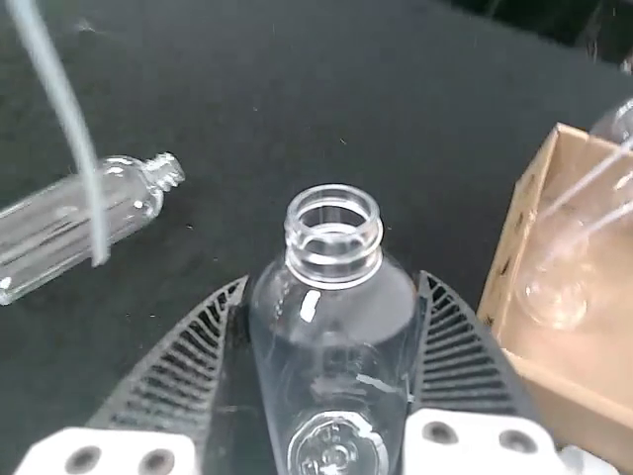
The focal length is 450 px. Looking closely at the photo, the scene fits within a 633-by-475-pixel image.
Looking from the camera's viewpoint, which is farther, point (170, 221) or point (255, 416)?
point (170, 221)

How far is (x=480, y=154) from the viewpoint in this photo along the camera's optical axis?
1.048 ft

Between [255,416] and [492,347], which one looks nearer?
[492,347]

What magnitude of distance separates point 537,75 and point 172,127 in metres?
0.297

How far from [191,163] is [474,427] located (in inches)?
9.88

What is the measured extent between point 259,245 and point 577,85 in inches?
11.82

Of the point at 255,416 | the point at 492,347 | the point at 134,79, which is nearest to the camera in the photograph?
the point at 492,347

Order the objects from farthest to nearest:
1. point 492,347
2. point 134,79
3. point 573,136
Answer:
1. point 134,79
2. point 573,136
3. point 492,347

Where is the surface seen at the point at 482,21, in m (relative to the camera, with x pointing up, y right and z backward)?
(0.193, 0.157, -0.414)

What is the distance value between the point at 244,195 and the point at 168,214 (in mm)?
47

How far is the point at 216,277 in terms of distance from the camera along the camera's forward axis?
24.8 cm

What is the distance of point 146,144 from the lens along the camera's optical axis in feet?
0.985

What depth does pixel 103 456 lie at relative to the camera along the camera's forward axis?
0.074 meters

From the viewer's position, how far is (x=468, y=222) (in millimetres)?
283

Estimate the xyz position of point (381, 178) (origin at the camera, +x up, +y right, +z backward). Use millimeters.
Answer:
(35, 47, -297)

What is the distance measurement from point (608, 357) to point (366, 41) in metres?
0.296

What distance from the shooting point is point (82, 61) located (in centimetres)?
35.0

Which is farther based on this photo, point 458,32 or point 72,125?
point 458,32

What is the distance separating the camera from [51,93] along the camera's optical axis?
331 mm

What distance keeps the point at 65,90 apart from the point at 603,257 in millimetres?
380

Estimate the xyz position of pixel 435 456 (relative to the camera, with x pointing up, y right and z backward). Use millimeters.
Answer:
(-37, 20, -73)

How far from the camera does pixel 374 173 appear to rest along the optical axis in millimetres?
299

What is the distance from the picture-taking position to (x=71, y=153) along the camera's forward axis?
0.299 metres
